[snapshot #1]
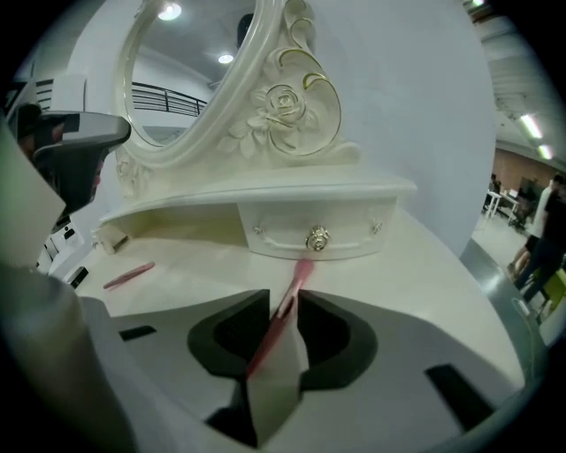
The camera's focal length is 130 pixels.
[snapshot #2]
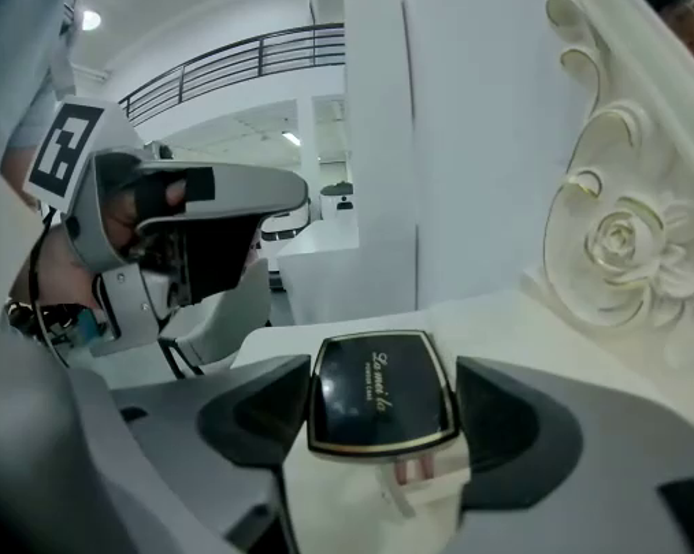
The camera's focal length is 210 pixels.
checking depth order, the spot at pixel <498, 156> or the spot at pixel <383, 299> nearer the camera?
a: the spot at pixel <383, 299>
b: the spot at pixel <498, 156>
b
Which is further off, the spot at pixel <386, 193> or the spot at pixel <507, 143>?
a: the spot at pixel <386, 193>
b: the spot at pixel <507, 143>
a
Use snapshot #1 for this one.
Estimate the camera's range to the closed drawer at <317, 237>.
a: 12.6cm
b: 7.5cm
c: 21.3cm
a
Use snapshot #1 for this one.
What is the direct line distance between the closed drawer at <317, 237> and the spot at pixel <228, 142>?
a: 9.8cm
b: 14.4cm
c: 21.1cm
c
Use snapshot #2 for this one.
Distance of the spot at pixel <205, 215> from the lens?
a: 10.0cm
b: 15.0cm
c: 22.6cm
a
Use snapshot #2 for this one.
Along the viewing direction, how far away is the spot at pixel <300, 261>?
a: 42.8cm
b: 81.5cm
b
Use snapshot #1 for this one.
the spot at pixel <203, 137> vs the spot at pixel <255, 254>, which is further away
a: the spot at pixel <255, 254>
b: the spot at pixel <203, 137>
b
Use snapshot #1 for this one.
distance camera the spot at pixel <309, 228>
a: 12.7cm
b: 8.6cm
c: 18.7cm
a
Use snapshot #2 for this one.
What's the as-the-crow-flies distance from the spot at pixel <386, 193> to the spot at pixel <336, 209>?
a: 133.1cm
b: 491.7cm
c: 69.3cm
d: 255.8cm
a
